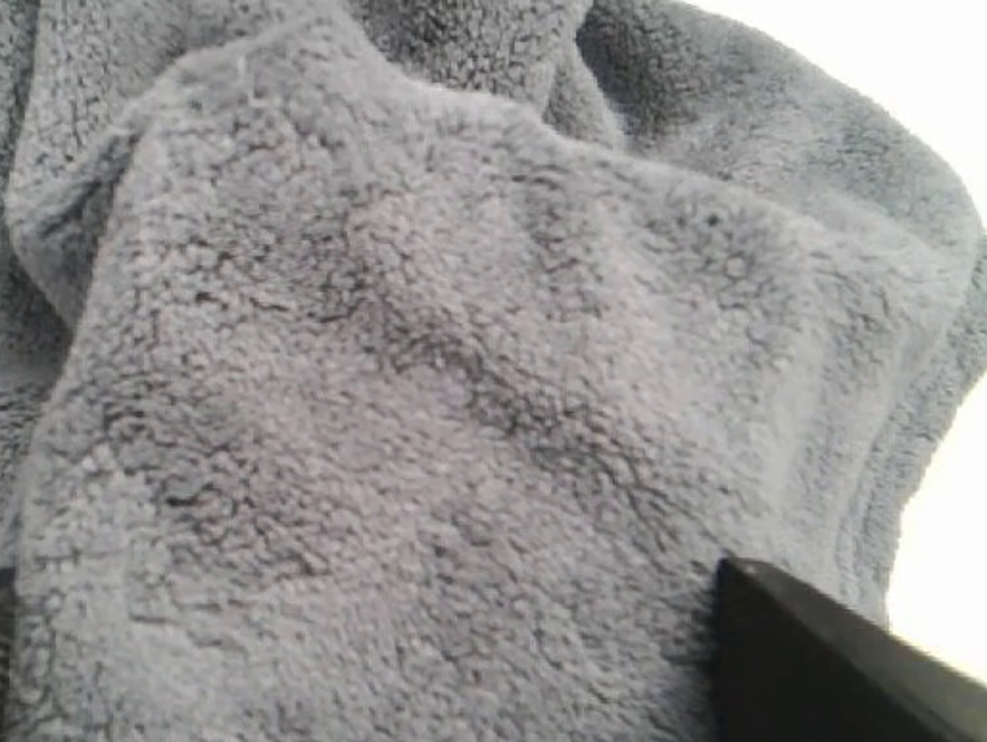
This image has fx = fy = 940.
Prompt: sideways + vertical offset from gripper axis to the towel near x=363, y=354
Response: 0.1 inches to the left and 1.5 inches up

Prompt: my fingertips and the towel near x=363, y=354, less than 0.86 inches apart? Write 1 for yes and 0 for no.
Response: 0

